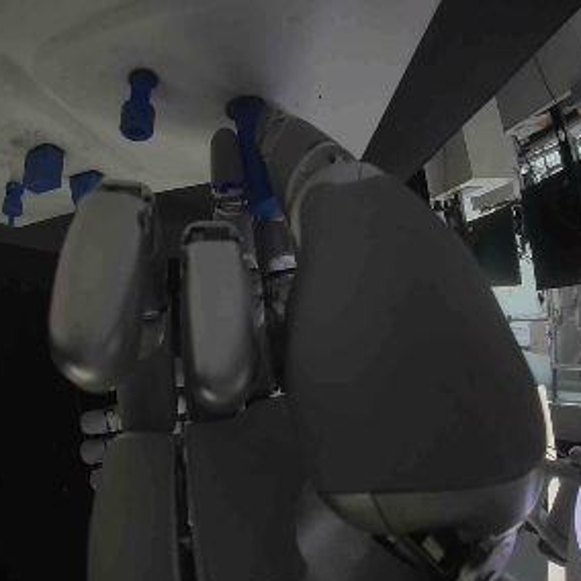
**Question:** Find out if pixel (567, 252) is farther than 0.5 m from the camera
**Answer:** yes

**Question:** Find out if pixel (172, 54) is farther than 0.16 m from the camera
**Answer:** no

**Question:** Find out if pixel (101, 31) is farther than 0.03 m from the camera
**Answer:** yes

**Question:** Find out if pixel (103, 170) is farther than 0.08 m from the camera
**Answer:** yes

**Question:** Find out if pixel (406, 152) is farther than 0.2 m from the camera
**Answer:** yes

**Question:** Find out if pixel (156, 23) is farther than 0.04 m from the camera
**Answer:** yes

